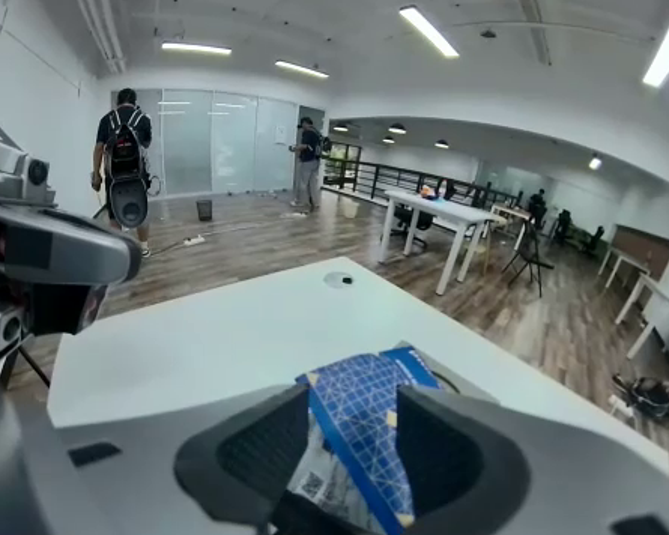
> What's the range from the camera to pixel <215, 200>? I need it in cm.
424.9 cm
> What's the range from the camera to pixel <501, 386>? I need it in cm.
24.1 cm
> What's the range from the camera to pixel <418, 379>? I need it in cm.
18.2 cm
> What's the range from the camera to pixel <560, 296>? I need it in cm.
202.5 cm
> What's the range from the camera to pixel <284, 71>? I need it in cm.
435.6 cm
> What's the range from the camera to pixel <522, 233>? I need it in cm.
352.0 cm
